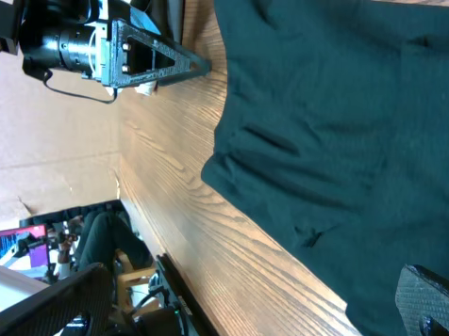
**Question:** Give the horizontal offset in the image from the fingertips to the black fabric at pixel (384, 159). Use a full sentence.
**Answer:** I need to move sideways to line up with the black fabric at pixel (384, 159), and the move is 8.5 cm right.

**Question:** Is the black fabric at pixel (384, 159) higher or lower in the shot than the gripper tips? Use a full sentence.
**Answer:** The black fabric at pixel (384, 159) is higher in the shot.

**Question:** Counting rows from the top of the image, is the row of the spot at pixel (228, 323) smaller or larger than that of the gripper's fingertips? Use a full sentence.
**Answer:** The row number is larger for the spot at pixel (228, 323).

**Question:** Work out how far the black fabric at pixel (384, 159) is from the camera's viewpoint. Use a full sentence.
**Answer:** Measured from the camera, the black fabric at pixel (384, 159) is 20.2 cm away.

